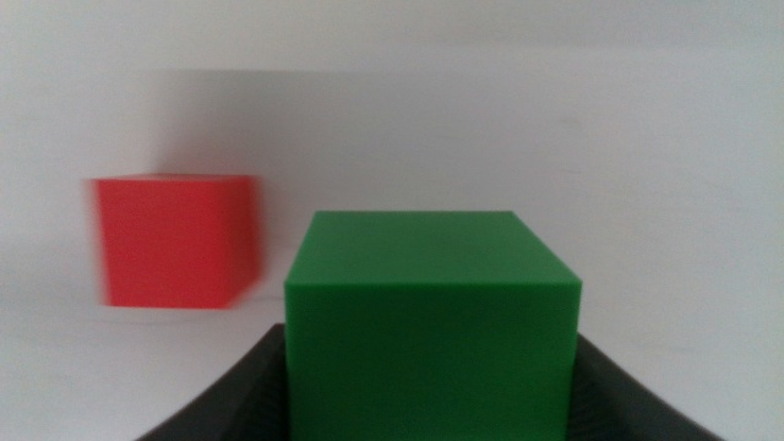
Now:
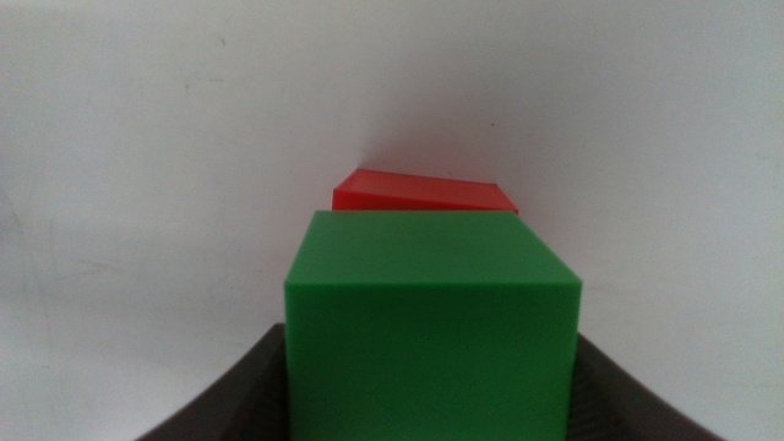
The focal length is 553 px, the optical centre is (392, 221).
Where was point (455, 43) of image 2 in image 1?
[235, 83]
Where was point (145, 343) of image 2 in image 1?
[31, 330]
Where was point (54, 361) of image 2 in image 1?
out of view
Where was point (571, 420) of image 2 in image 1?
on the gripper
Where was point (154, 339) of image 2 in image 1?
[38, 327]
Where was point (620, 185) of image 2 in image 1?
[368, 176]
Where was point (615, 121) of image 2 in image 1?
[357, 130]
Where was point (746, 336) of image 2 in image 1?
hidden
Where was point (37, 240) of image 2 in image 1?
out of view
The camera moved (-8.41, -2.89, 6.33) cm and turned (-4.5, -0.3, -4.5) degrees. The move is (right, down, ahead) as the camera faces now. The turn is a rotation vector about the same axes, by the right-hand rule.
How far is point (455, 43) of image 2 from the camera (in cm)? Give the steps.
In image 1: (235, 83)
Lens distortion: small
Corrected for the turn = (235, 83) rotated by (4.5, 0.3, 4.5) degrees = (248, 24)
Parallax in x = 248 - 455 = -207 px
Pixels from centre = 248 - 392 = -144 px
Depth = (focal length × move right - pixels from centre × move ahead) / parallax = (553 × (-8.41) - (-144) × 6.33) / (-207) = (-4650.73 - (-911.52)) / (-207) = -3739.21 / (-207) = 18.1 cm
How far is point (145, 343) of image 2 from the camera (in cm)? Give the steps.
In image 1: (31, 330)
Lens distortion: small
Corrected for the turn = (31, 330) rotated by (4.5, 0.3, 4.5) degrees = (33, 257)
Parallax in x = 33 - 145 = -112 px
Pixels from centre = 33 - 392 = -359 px
Depth = (focal length × move right - pixels from centre × move ahead) / parallax = (553 × (-8.41) - (-359) × 6.33) / (-112) = (-4650.73 - (-2272.47)) / (-112) = -2378.26 / (-112) = 21.2 cm
